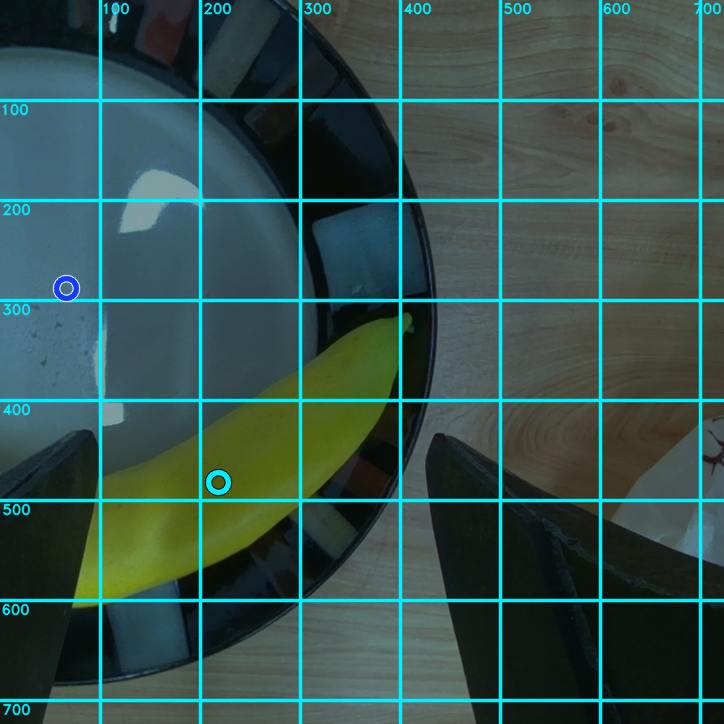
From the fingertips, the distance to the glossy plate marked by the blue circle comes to 87 millimetres.
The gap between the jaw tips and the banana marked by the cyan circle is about 33 millimetres.
